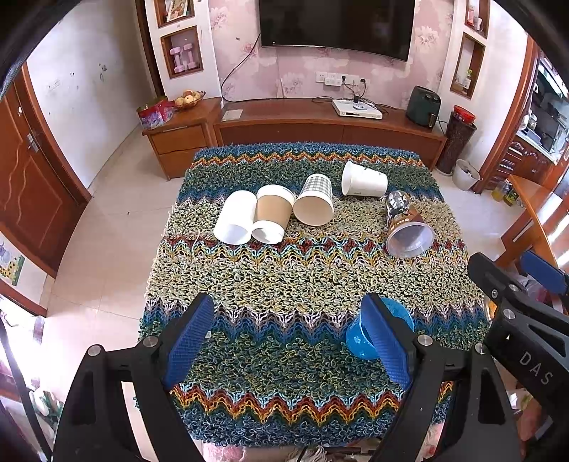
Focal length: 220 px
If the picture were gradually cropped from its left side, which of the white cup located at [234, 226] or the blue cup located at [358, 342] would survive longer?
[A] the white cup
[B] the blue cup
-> [B]
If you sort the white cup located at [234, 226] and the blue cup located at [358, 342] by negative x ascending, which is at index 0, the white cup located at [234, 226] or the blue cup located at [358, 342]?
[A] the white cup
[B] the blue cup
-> [B]
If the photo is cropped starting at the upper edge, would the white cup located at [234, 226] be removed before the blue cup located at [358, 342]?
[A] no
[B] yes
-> [B]
